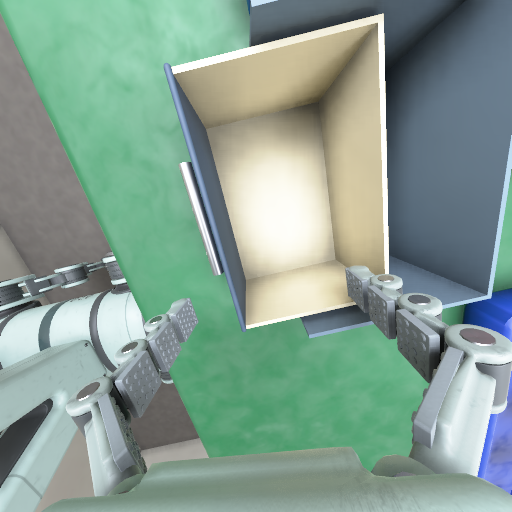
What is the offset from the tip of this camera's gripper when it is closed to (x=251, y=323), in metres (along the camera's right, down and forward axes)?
(-0.012, 0.022, 0.005)

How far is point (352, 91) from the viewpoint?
132mm

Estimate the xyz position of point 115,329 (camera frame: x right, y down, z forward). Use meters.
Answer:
(-0.348, 0.182, 0.479)

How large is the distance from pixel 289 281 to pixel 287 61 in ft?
0.553

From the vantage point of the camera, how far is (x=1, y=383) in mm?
315

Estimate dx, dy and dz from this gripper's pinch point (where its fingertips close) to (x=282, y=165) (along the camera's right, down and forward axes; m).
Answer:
(0.019, -0.123, 0.052)

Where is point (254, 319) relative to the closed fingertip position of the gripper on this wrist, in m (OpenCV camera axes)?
(-0.010, 0.021, 0.009)

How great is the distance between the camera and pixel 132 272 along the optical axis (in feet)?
0.762

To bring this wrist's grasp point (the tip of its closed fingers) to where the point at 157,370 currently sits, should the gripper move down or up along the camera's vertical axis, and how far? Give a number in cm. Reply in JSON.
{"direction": "down", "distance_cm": 3.4}

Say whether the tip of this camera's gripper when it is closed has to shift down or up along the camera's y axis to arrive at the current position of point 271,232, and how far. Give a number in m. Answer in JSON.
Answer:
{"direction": "up", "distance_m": 0.057}

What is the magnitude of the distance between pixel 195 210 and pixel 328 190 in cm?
14.1

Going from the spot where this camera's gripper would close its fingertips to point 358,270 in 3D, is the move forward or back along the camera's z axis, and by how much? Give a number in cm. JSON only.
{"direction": "back", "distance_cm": 2.1}

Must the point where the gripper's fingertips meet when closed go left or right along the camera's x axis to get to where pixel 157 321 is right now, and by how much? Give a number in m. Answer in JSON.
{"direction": "left", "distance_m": 0.070}

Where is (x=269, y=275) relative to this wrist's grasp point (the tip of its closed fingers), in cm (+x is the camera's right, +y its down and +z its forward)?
(0.8, -0.7, 8.4)

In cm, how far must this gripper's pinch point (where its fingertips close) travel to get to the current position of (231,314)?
12.5

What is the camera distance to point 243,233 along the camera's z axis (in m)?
0.217

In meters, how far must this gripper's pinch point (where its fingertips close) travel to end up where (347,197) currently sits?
0.112

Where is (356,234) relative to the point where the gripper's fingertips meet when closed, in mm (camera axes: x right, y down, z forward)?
(80, -49, 24)

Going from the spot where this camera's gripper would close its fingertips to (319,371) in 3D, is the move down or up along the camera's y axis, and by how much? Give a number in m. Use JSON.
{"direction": "down", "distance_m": 0.143}

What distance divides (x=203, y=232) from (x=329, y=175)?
0.454ft
